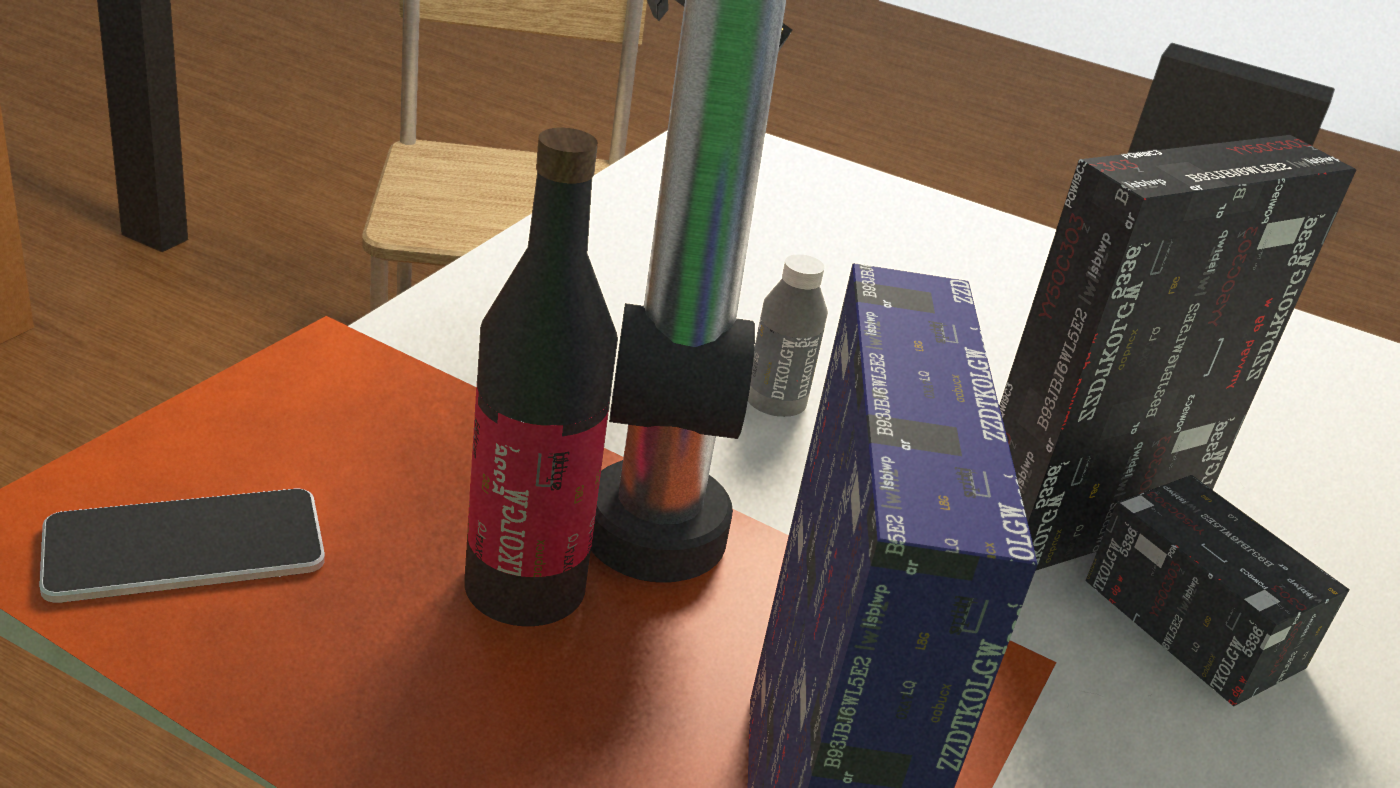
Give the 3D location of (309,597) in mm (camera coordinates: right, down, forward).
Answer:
(-235, 122, 807)

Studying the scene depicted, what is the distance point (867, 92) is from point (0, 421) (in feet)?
9.36

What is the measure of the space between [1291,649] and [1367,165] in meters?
4.15

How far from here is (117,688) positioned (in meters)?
0.75

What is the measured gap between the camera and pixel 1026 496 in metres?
0.89

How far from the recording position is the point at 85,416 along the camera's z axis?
7.816ft

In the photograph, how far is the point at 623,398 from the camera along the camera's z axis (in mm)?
794

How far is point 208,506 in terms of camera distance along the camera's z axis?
849 mm

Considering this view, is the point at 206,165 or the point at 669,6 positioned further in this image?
the point at 669,6

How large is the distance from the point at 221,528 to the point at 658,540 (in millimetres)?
272

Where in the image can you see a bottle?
[542, 406]

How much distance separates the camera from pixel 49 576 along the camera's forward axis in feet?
2.56

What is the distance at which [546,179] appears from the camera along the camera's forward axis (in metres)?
0.68

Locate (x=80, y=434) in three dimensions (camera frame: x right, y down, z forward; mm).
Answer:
(-1080, 71, 2339)

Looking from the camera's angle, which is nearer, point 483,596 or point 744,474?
point 483,596

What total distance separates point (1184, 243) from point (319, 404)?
0.60 m

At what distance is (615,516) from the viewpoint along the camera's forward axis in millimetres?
856

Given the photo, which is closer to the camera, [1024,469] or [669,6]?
[1024,469]

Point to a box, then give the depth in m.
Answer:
(1214,587), 0.837 m
